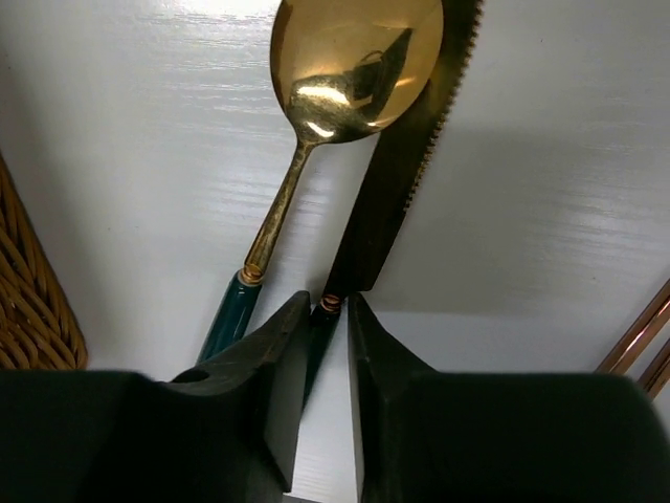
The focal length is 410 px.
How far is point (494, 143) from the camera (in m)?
0.11
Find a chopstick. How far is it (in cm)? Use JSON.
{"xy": [654, 316], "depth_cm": 12.9}
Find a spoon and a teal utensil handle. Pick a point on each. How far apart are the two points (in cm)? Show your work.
Spoon: at (352, 62), depth ≈ 10.2 cm
Teal utensil handle: at (228, 327), depth ≈ 15.4 cm
Gap across the image ≈ 8.9 cm
Depth gap = 15.4 - 10.2 = 5.2 cm
Total distance = sqrt(gap across the image^2 + depth gap^2) = sqrt(8.9^2 + 5.2^2) = 10.3 cm
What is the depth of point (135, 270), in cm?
16.3
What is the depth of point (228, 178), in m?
0.13
